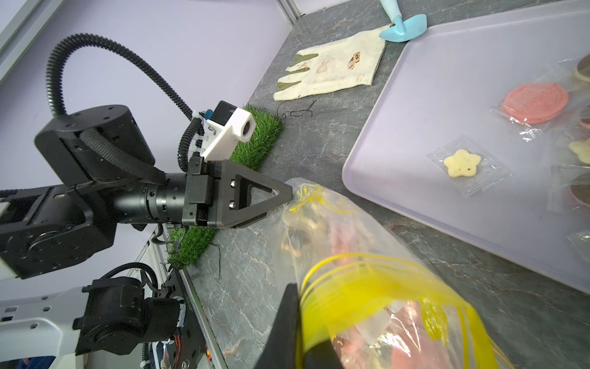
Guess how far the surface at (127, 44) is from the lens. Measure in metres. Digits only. 0.459
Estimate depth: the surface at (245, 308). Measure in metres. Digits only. 0.317
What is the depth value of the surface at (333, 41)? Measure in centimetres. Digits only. 46.0
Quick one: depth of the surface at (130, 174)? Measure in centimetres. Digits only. 17.7
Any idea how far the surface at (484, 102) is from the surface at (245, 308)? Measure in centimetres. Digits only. 40.4
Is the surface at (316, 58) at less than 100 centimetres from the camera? yes
